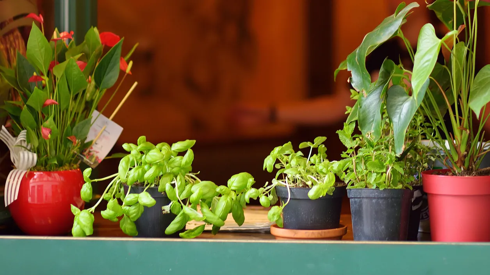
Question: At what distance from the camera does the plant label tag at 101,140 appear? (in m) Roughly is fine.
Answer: I'd say 1.44 meters.

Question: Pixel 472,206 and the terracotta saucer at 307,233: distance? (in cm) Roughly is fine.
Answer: My estimate is 27 centimeters.

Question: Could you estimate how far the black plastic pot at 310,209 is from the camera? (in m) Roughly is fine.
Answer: 1.25 meters.

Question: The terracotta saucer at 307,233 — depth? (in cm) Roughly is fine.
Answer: 123 centimeters from the camera.

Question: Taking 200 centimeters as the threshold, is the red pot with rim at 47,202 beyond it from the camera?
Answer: No

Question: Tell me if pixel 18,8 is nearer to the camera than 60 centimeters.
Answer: No

